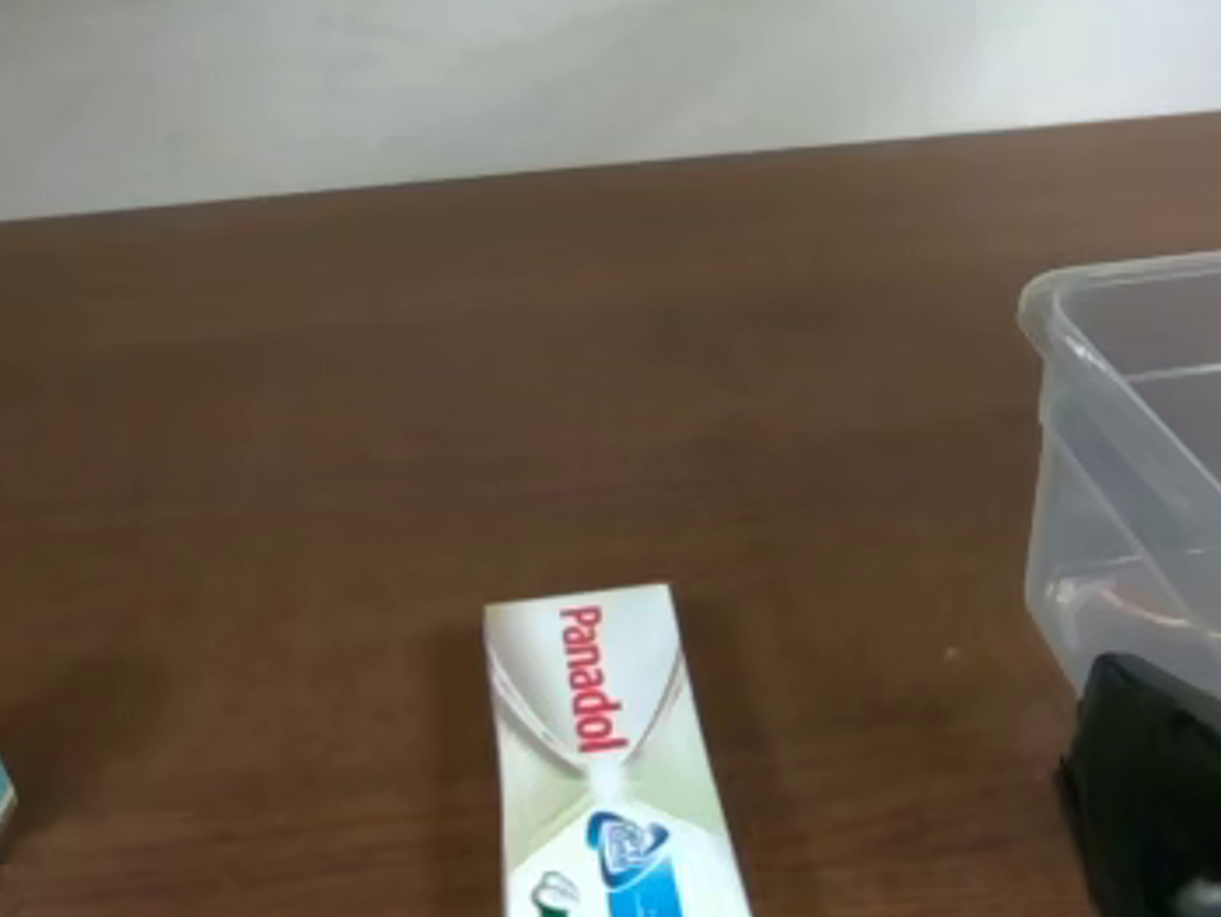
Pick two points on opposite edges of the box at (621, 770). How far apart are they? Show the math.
True size ≈ 4.6 cm
Edge pixels: (502, 778), (708, 765)
Size in pixels = √((708 − 502)² + (778 − 765)²) = 206 px
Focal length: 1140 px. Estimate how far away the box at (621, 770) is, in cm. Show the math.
Distance = focal length × true size / size in pixels = 1140 × 4.6 / 206 = 25.5 cm
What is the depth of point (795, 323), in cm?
46.5
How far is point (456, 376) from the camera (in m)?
0.45
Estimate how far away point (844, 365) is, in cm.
43.7
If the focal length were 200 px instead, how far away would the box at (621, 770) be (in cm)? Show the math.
Distance = focal length × true size / size in pixels = 200 × 4.6 / 206 = 4.5 cm
